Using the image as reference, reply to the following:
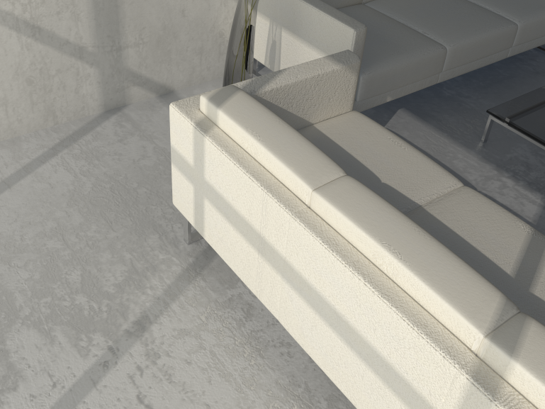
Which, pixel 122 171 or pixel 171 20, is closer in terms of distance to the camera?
pixel 122 171

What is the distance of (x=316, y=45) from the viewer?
9.20ft

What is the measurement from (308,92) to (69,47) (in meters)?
1.16

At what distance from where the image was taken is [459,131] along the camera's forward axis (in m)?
3.14

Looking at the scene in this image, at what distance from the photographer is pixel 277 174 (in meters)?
1.77

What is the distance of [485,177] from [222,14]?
151cm

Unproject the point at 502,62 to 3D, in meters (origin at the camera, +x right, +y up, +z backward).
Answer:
(1.38, 0.85, -3.76)

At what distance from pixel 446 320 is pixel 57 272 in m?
1.42

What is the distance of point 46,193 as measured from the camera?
2558 millimetres

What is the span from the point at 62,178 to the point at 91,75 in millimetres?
561

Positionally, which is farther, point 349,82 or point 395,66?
point 395,66

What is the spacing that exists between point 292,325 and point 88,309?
28.4 inches

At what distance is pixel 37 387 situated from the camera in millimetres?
1886

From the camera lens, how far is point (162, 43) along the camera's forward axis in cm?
303

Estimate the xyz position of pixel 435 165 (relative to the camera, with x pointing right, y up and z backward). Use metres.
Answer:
(0.58, 0.14, -2.25)

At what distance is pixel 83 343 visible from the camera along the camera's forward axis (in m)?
2.02

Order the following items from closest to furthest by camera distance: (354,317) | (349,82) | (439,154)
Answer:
(354,317) < (349,82) < (439,154)

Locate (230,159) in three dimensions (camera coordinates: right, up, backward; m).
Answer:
(-0.12, 0.13, -1.84)

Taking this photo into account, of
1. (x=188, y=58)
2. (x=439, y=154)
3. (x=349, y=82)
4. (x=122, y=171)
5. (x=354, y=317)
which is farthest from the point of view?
(x=188, y=58)

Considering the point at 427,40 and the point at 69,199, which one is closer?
the point at 69,199

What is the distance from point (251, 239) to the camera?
6.21 feet

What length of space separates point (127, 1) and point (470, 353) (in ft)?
7.13

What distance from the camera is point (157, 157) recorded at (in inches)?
110
